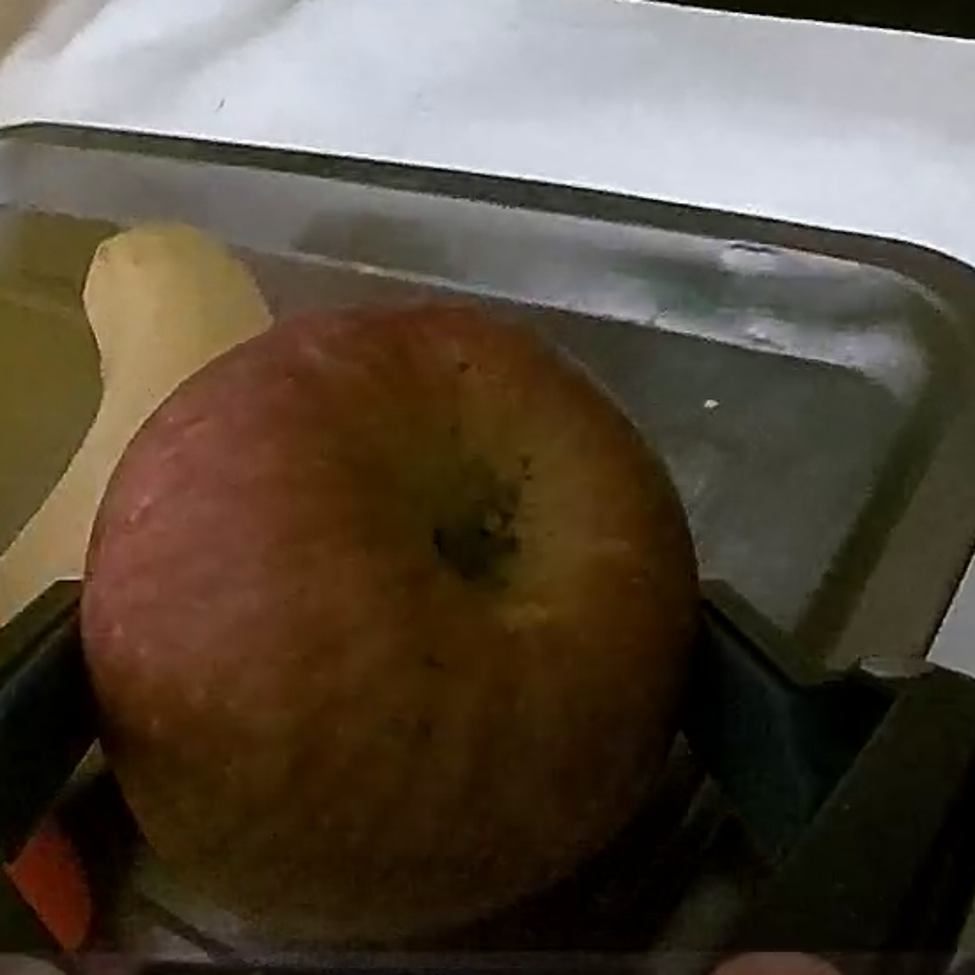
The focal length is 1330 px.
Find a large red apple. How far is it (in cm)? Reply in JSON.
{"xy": [391, 590], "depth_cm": 10.7}
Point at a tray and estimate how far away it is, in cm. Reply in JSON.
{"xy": [823, 391], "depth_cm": 20.6}
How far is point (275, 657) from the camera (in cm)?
10.4
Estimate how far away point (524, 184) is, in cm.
25.8
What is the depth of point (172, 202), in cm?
31.3
